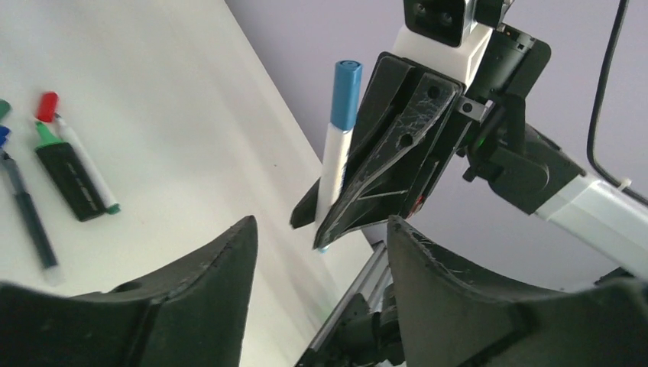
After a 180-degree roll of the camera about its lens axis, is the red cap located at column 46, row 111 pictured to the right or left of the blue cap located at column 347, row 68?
right
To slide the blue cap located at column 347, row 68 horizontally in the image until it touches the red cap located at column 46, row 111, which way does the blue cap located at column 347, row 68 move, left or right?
left
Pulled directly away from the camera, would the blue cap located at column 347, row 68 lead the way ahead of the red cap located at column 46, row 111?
no
